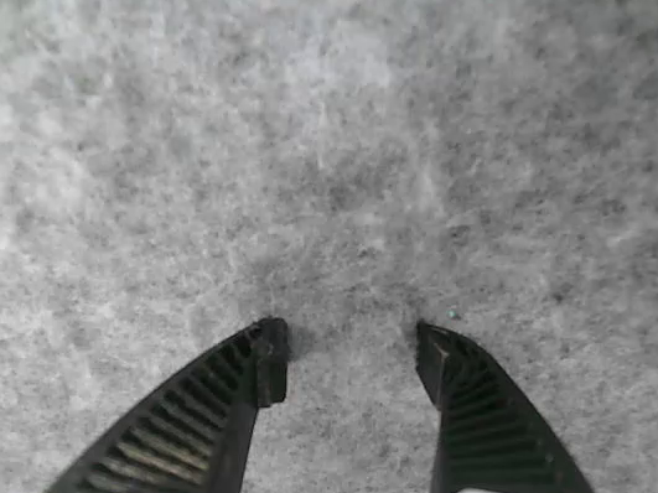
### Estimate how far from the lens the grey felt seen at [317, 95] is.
~98 millimetres

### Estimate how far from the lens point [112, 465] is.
~80 millimetres

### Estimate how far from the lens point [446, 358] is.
~107 millimetres

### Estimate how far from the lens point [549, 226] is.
~107 millimetres

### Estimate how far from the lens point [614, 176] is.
~103 millimetres

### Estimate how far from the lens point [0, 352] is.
~122 millimetres

